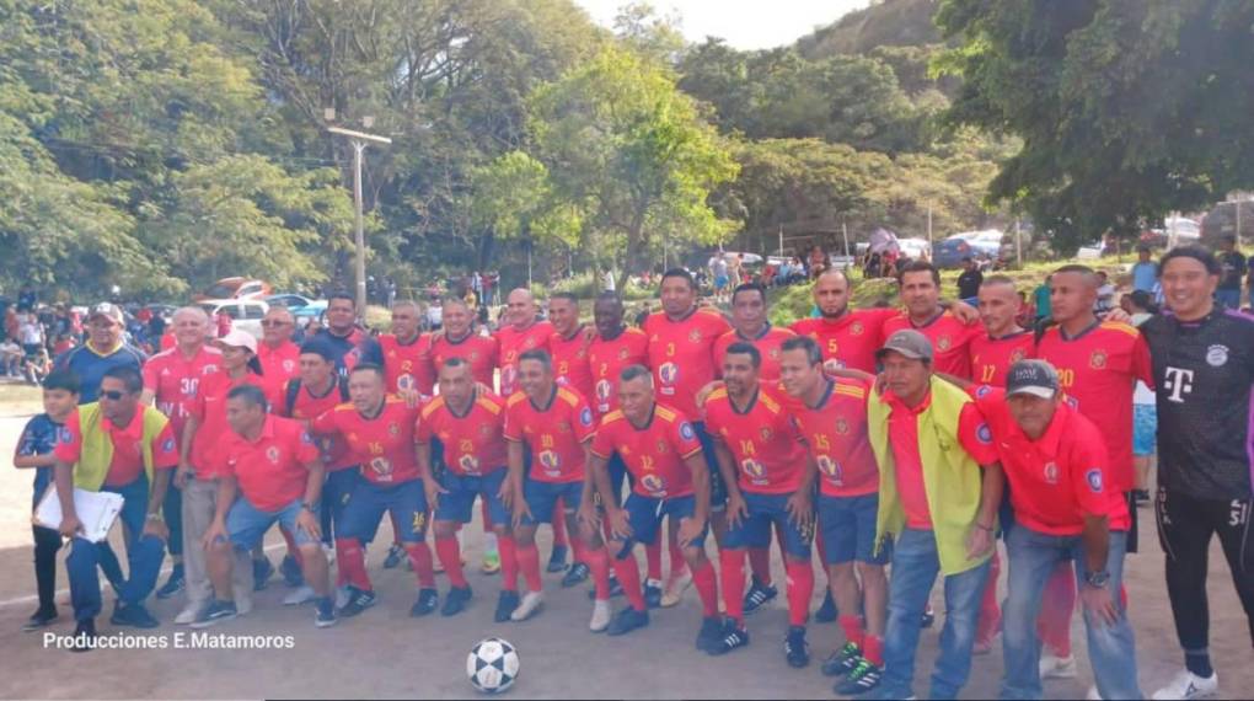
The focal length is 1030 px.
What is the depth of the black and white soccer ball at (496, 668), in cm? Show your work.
Edge pixels: (494, 636), (493, 694)
Actual size ≈ 29.7 cm
Size in pixels = sqrt((494 - 493)^2 + (694 - 636)^2) = 58 px
Distance = focal length * actual size / size in pixels = 1030 * 29.7 / 58 = 527.4 cm
